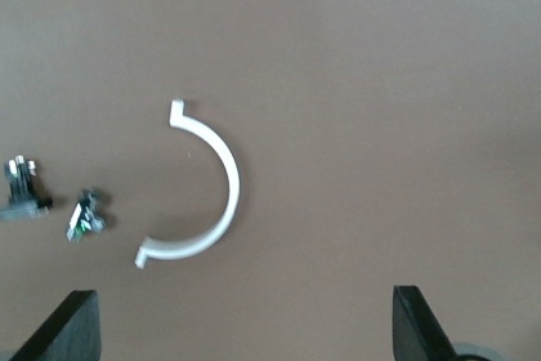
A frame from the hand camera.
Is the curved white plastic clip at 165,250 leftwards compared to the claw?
Yes.
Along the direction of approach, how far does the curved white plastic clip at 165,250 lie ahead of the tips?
39.3 cm.
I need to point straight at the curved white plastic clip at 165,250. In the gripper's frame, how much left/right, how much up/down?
12.0 cm left, then 13.1 cm down.
